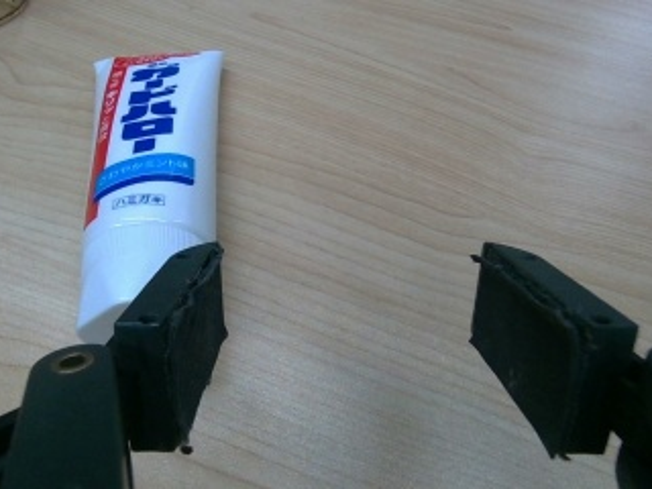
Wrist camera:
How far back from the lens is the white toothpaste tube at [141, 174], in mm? Maybe 134 millimetres.
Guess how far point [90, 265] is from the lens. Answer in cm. 11.9 centimetres, roughly.
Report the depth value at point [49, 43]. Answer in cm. Approximately 22.6 centimetres.
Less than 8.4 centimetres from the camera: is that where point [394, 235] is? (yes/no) no
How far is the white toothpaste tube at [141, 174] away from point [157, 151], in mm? 12 millimetres
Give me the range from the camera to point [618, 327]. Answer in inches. Roughly 2.6 inches.
